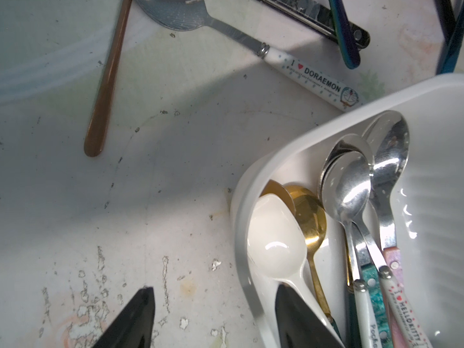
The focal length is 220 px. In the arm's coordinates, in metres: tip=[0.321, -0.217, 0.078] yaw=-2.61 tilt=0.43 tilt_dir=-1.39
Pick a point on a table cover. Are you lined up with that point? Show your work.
Table cover: at (11, 211)
Spot straight below the gripper: (203, 228)
Gap right in the image ≈ -0.127 m
Gap up in the image ≈ 0.018 m
Image right, in the arm's axes = (cos(yaw), sin(yaw)) = (cos(-2.61), sin(-2.61)) = (-0.862, -0.507)
Image up, in the arm's axes = (-sin(yaw), cos(yaw)) = (0.507, -0.862)
Move = gap right × image right + gap up × image up = -0.127 × (-0.862, -0.507) + 0.018 × (0.507, -0.862) = (0.119, 0.049) m
Target = tip + move = (0.321, -0.217) + (0.119, 0.049) = (0.440, -0.168) m
Length of the move = √(0.119² + 0.049²) = 0.129 m
Lined up (within 0.02 m)? 0.129 ≥ 0.02, so no
